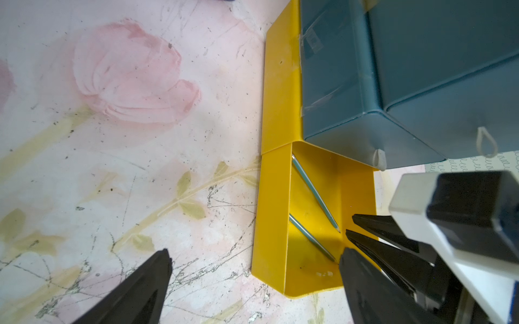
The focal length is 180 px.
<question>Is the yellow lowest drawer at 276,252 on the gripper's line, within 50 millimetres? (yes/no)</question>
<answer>no</answer>
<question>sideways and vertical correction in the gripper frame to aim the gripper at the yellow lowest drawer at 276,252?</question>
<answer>right 21 millimetres, down 74 millimetres</answer>
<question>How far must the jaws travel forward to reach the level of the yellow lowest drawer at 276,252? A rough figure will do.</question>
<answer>61 millimetres</answer>
